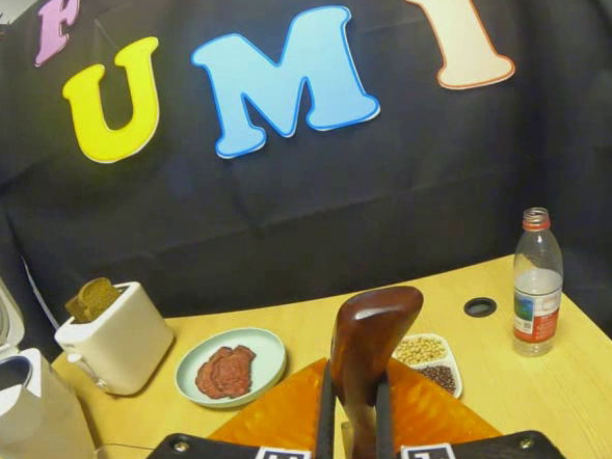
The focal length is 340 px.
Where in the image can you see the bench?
[597, 420]

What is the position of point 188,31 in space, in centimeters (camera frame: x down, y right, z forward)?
(-54.0, -30.9, 64.4)

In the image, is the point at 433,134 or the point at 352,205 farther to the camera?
the point at 352,205

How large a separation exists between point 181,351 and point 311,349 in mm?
296

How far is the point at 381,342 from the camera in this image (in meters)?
0.104

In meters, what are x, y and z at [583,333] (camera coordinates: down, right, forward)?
(0.174, 0.378, 0.321)

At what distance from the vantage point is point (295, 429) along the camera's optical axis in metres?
0.087

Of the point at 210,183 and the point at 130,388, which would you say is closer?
the point at 130,388

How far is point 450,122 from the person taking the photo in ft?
1.978

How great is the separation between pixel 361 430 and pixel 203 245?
75.1cm

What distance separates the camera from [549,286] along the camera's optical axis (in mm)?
296

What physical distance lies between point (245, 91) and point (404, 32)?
1.232 ft

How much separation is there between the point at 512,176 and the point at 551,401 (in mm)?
535

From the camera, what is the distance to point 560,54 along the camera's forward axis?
1.431ft

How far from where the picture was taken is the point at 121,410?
0.457m

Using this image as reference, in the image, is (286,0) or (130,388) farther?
(286,0)

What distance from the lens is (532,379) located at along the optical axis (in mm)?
302

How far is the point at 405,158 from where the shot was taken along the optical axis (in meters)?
0.652
